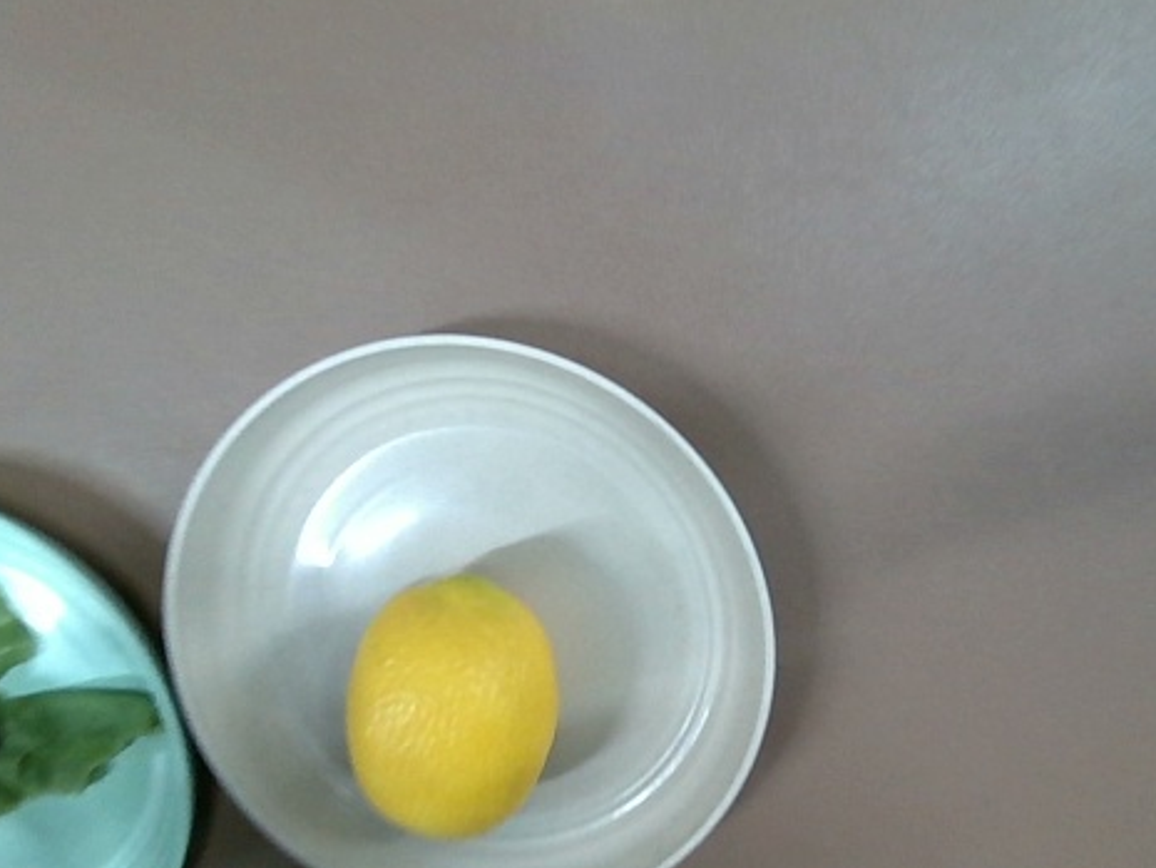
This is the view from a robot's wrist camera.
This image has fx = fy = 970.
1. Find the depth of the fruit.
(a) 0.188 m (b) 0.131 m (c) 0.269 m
(c)
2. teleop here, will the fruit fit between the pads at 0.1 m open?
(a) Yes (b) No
(a)
